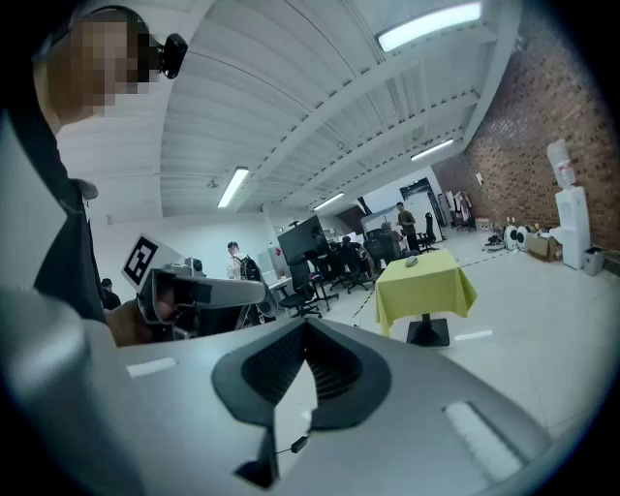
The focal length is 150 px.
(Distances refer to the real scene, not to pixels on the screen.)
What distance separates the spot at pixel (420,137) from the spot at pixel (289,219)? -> It's about 438.9 cm.
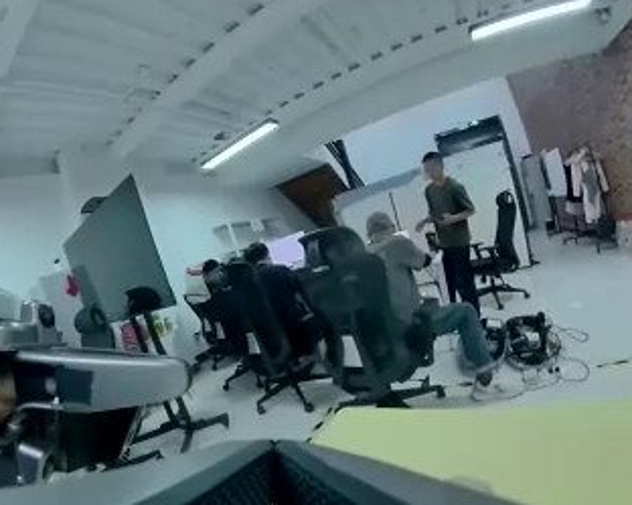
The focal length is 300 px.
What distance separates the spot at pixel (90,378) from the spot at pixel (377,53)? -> It's about 387.4 cm.
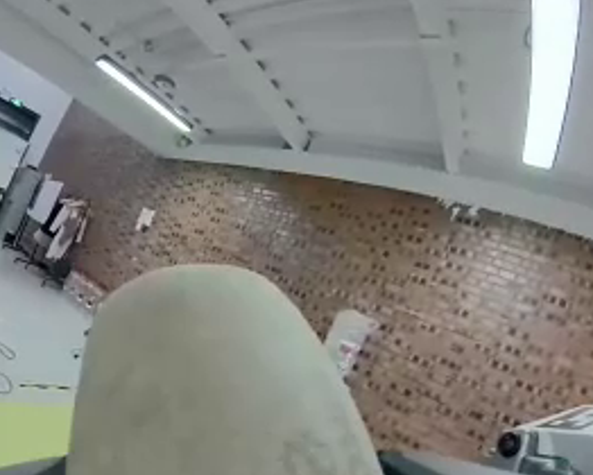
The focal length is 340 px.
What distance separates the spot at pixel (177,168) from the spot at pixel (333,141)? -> It's about 211.0 cm.
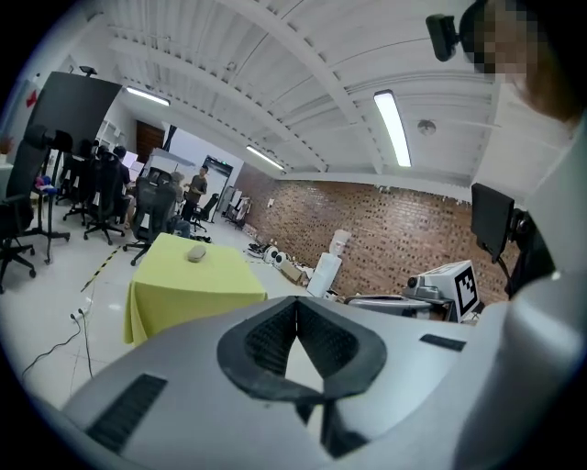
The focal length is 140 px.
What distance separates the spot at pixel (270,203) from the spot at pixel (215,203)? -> It's about 192.8 cm.
